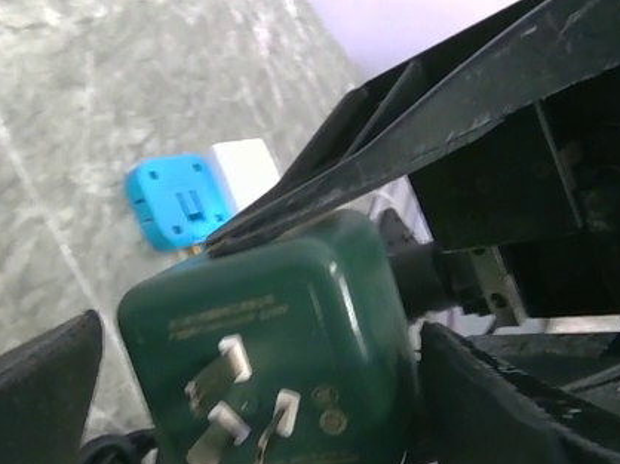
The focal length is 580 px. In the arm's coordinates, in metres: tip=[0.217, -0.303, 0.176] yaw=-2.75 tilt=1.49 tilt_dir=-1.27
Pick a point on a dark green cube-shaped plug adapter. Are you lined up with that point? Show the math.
Dark green cube-shaped plug adapter: pixel (272, 353)
Where the gripper would land if it went straight down: (258, 330)
Error right in the picture ≈ -0.014 m (as if seen from straight overhead; perspective puts the point's pixel right of the landing spot)
Error up in the picture ≈ -0.016 m
Picture right, in the arm's axes = (cos(yaw), sin(yaw)) = (cos(-2.75), sin(-2.75)) = (-0.924, -0.382)
Picture up, in the arm's axes = (-sin(yaw), cos(yaw)) = (0.382, -0.924)
Move = error right · picture right + error up · picture up = -0.014 · (-0.924, -0.382) + (-0.016) · (0.382, -0.924) = (0.007, 0.020) m
Goal = tip + move = (0.217, -0.303) + (0.007, 0.020) = (0.224, -0.283) m
Length of the move = √(0.007² + 0.020²) = 0.021 m
Lined up (within 0.02 m)? 0.021 ≥ 0.02, so no
